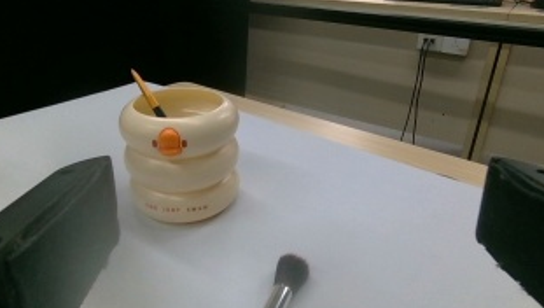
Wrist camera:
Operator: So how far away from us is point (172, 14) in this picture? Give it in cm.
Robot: Around 119.1 cm.
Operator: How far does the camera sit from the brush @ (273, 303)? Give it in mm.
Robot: It's 248 mm away.
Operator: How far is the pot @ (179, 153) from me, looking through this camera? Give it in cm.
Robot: About 29.2 cm from the camera.
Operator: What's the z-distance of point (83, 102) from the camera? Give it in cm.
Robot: Approximately 60.4 cm.
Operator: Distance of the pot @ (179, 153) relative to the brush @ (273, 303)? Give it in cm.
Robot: It's about 12.9 cm.
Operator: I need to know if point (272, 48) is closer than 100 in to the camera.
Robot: yes
